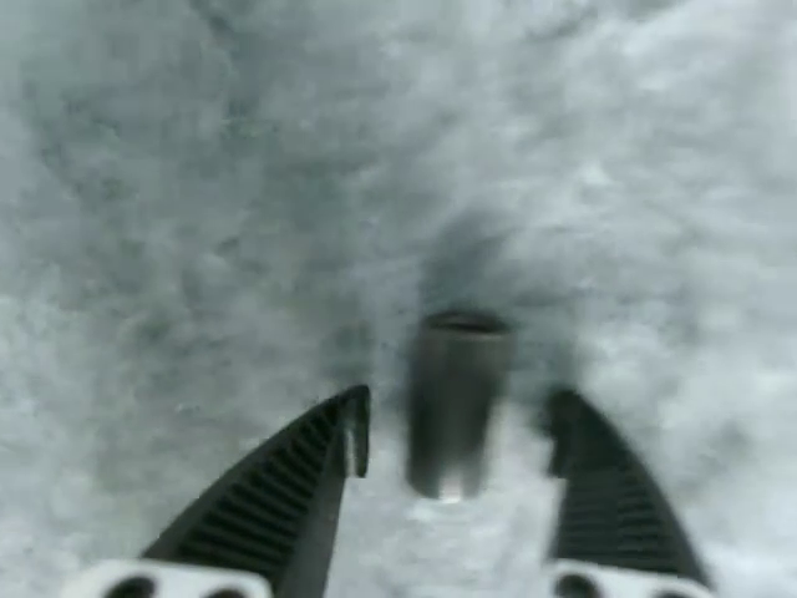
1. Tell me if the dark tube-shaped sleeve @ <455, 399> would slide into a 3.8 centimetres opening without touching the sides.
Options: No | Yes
Yes
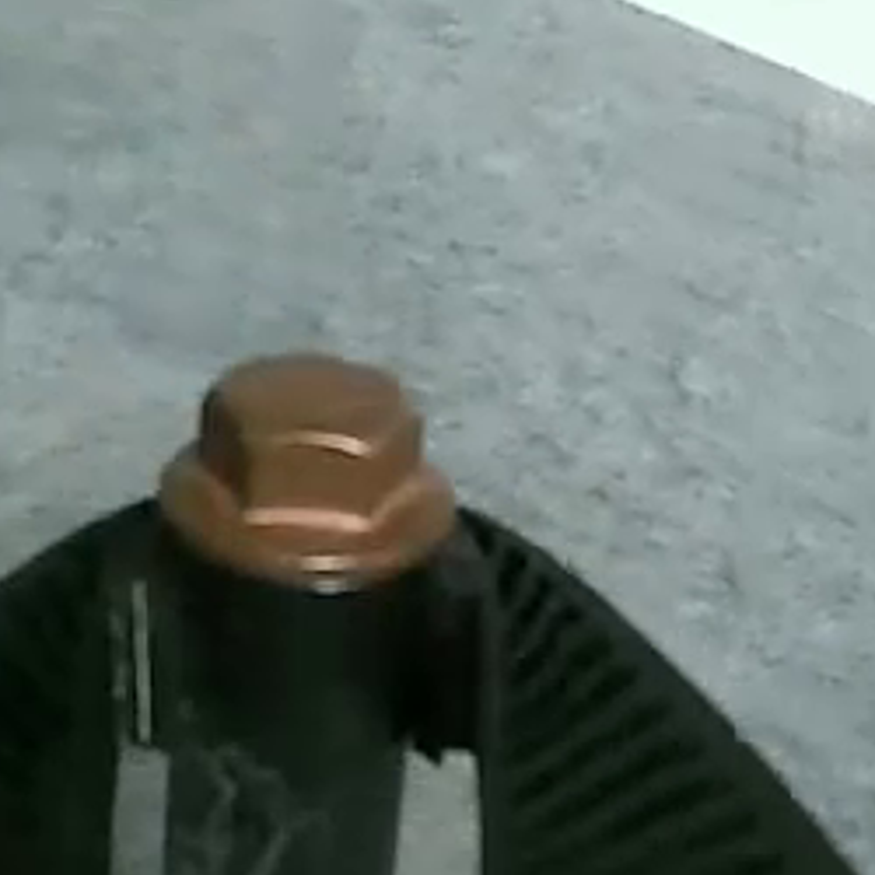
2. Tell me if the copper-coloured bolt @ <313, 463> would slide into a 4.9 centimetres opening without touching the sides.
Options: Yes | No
Yes
